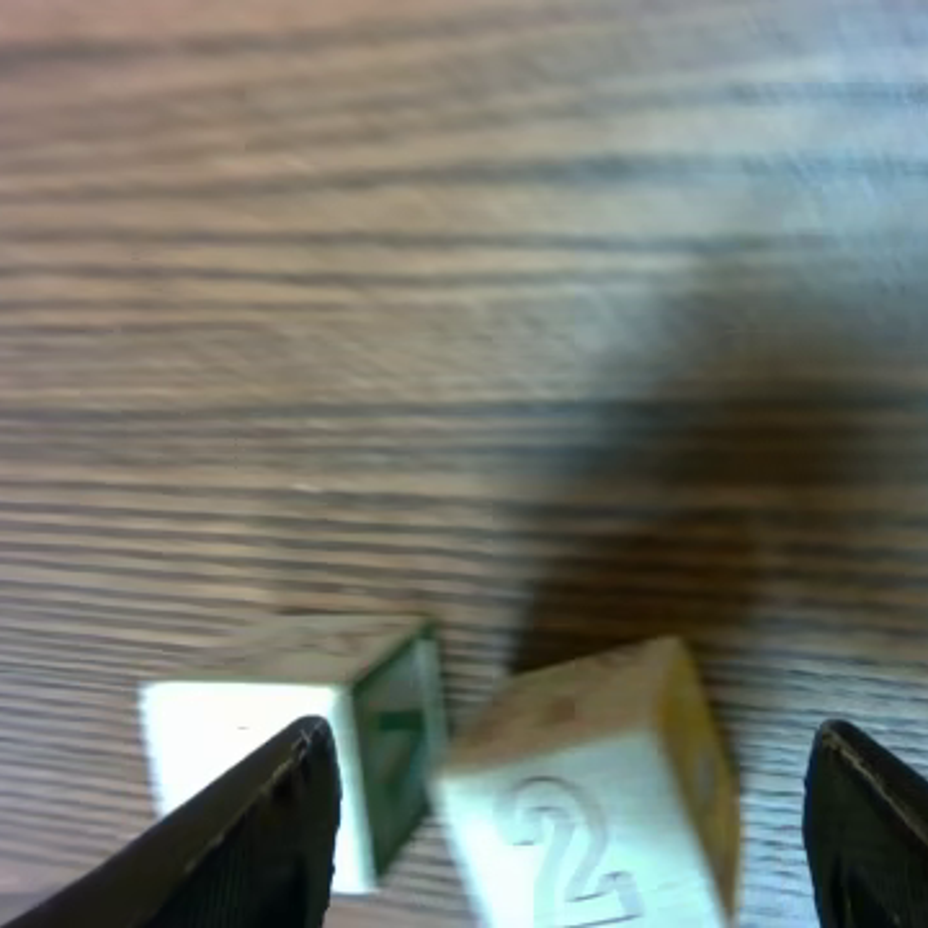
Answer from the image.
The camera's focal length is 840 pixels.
How far from the camera would you say the whitish block at pixel (589, 800) is, in millimeters?
In this image, the depth of the whitish block at pixel (589, 800) is roughly 98 millimeters.
What's the sideways correction so the jaws line up with the whitish block at pixel (589, 800), in millimeters?
The lateral move that lines the hand up with the whitish block at pixel (589, 800) is 3 millimeters right.
